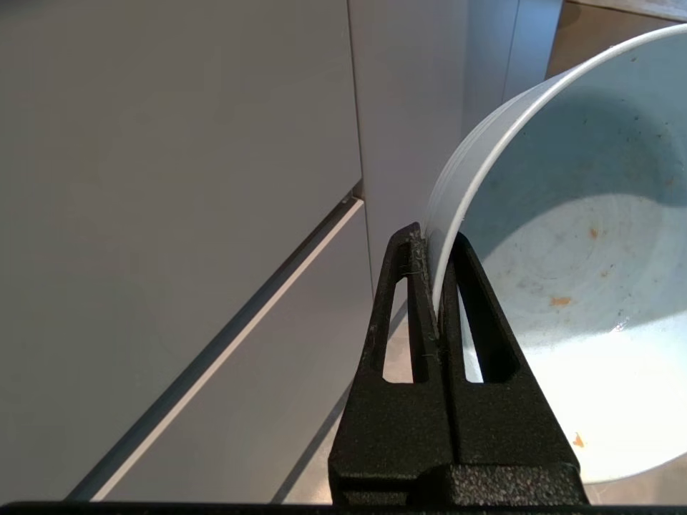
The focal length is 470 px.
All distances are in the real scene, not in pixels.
The point at 114,28 and the point at 253,66 sit about 96 mm from each other.
From where the picture was taken, the point at 294,471 is about 694 mm away.
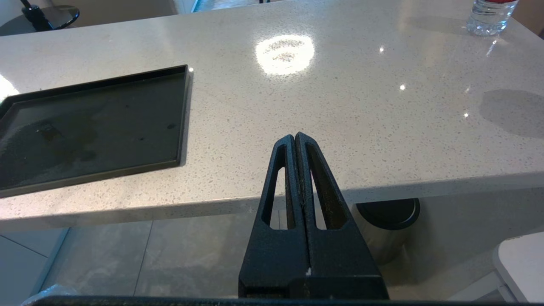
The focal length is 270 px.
The point at 123,125 and the point at 505,113 sit about 568 mm from each other.
From where the picture was taken, the point at 208,257 is about 1089 mm away.
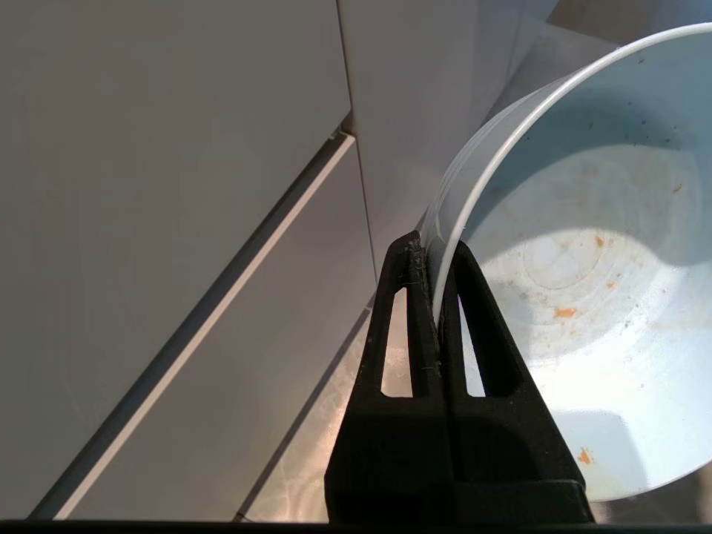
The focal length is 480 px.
The point at 340,78 and the point at 288,240 sit about 135 mm from each other.
From where the picture was taken, the point at 288,500 is about 652 mm away.
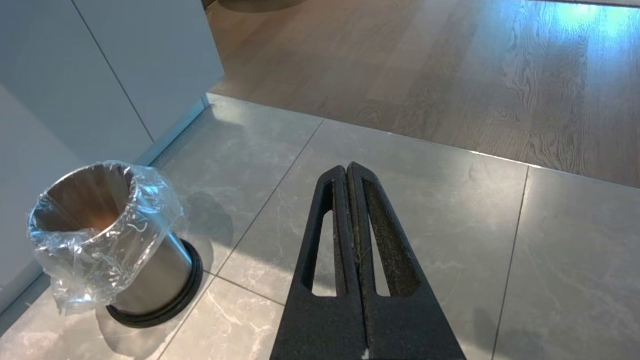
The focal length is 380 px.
The point at 277,96 and the point at 297,74 sit about 135 mm from each other.
From where the picture was taken, the point at 581,235 is about 795 mm away.
